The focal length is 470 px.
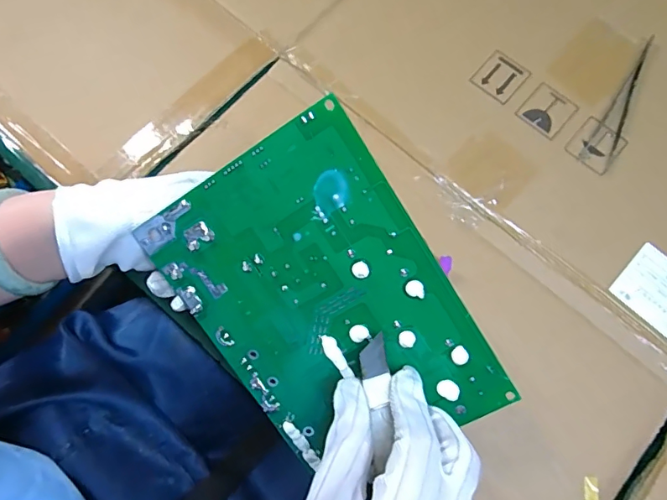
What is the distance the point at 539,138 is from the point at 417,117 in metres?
0.097

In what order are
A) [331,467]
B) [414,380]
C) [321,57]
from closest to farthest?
[331,467]
[414,380]
[321,57]

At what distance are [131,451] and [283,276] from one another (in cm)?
22.8

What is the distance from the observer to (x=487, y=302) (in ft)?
1.140

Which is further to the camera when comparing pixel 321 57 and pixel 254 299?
pixel 321 57

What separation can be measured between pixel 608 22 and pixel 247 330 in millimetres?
394

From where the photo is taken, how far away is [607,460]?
1.029ft

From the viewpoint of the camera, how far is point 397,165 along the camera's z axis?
1.216ft

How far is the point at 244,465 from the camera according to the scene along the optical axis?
0.400 metres

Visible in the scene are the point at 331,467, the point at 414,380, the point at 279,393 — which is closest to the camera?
the point at 331,467

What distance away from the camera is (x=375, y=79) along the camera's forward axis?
0.388m

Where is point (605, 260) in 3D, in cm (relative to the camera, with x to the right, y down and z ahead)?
(20.3, 0.8, 35.2)

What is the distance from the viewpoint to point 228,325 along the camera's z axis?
0.279m

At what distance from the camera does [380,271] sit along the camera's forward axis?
0.259 metres

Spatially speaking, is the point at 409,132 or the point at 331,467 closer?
the point at 331,467

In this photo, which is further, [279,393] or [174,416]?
[174,416]

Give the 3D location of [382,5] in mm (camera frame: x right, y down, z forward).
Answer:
(42, -211, 407)

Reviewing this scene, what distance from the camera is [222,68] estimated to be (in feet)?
1.272

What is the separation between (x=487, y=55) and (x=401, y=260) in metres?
0.235

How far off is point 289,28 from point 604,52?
0.869ft

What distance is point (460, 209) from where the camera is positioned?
36.3 cm

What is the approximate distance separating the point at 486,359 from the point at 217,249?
163 millimetres

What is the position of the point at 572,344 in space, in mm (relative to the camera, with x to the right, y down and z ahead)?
(170, 67, 335)
